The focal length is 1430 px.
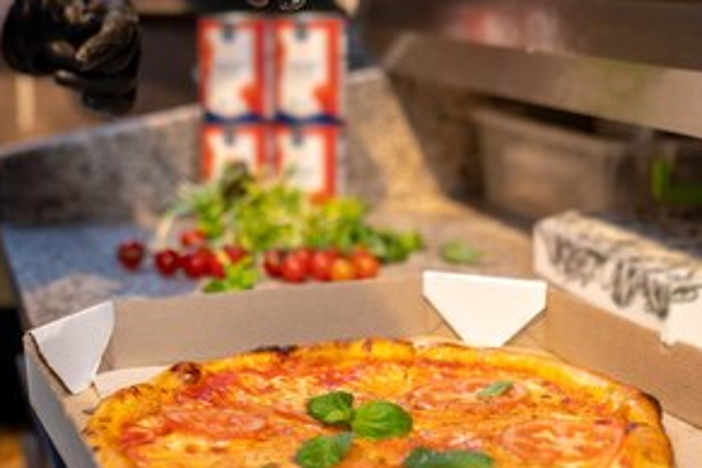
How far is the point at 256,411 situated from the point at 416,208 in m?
1.35

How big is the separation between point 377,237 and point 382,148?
21.2 inches

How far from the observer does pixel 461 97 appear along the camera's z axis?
255 cm

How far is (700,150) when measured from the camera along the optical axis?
6.28 ft

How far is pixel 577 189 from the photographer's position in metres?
2.14

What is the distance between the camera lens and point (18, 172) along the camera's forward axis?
2318mm

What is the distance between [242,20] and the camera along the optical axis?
2.33m

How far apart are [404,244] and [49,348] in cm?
93

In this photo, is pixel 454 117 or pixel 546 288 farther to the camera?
pixel 454 117

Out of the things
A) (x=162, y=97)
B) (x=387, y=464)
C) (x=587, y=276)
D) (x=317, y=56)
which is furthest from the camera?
(x=162, y=97)

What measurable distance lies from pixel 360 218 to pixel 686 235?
61 centimetres

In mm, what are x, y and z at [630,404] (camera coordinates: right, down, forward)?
(218, 132, 1141)

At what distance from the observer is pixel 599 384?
1197 millimetres

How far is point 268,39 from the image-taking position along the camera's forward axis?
7.64ft

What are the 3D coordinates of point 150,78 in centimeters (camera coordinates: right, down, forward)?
(-50, -39, 353)

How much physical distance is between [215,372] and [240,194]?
964mm

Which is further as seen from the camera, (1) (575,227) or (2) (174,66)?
(2) (174,66)

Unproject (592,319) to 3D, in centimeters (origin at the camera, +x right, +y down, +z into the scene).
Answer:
(21, 8, 129)

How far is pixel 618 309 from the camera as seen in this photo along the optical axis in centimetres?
155

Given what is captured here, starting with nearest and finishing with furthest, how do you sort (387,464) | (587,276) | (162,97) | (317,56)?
(387,464) → (587,276) → (317,56) → (162,97)

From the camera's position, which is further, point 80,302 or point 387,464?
point 80,302

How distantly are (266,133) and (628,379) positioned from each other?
4.00 ft

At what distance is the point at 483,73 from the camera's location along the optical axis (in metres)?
1.96
